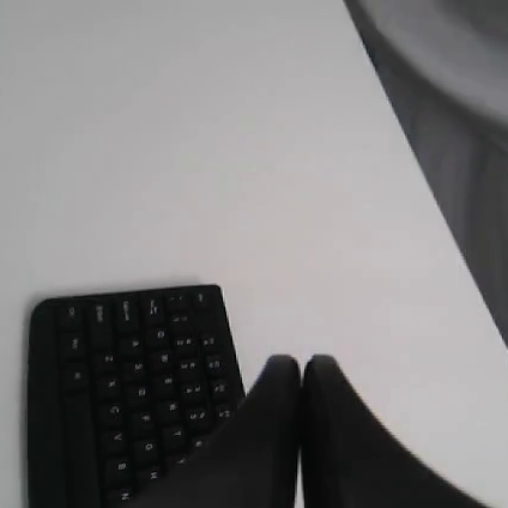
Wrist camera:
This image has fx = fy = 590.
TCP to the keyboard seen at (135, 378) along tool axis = 264 mm.
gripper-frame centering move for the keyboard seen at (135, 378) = Left 110 mm and down 148 mm.
